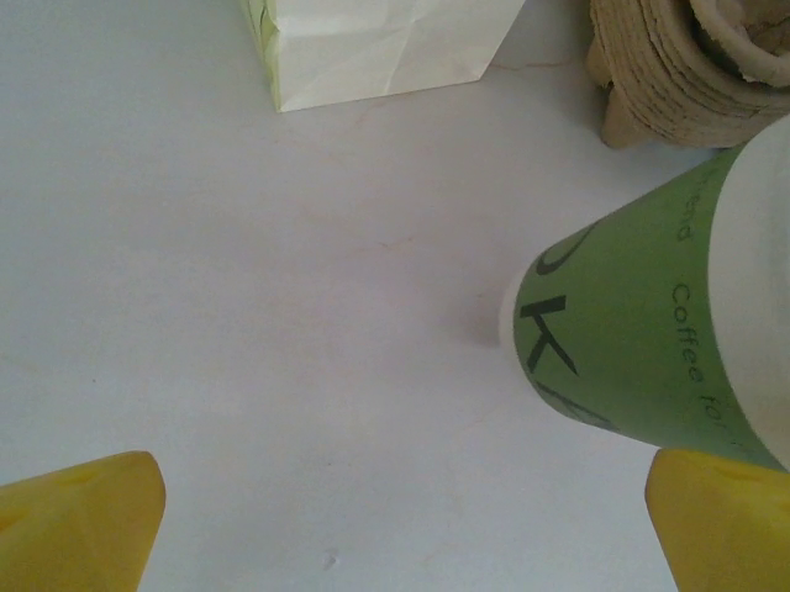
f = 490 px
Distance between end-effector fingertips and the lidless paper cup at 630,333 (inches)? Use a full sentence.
The distance from the fingertips to the lidless paper cup at 630,333 is 2.5 inches.

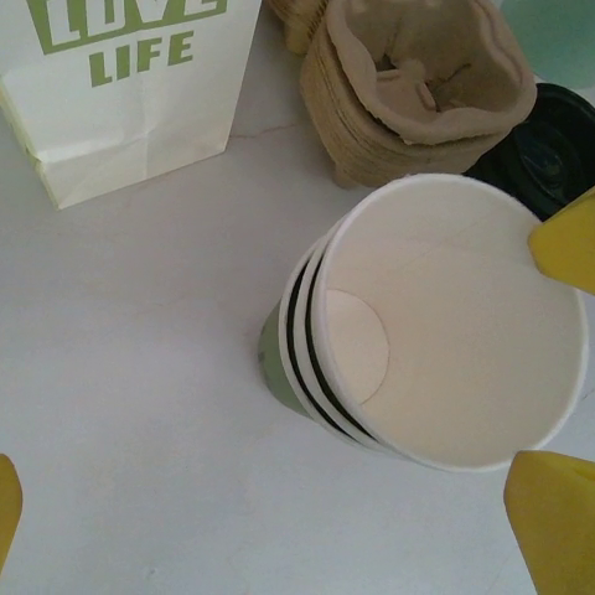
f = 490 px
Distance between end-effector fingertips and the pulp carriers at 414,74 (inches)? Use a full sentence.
The distance from the fingertips to the pulp carriers at 414,74 is 11.1 inches.

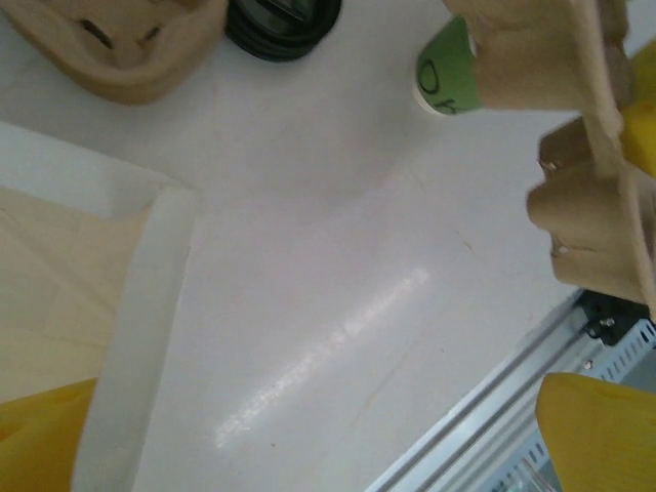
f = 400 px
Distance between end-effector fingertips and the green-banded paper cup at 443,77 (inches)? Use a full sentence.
The distance from the fingertips to the green-banded paper cup at 443,77 is 10.9 inches.

